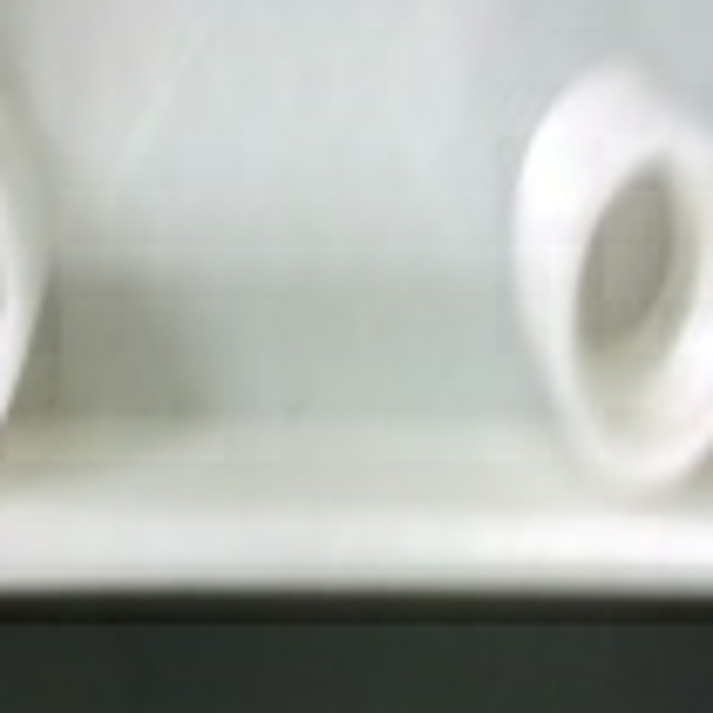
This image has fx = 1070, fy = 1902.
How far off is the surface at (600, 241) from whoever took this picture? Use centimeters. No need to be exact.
20 cm
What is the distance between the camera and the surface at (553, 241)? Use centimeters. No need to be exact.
18 cm
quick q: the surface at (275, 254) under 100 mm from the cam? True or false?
false
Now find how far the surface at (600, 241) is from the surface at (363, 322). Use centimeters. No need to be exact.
4 cm
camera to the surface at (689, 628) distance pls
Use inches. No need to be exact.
8 in
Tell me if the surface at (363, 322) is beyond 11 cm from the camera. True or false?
true
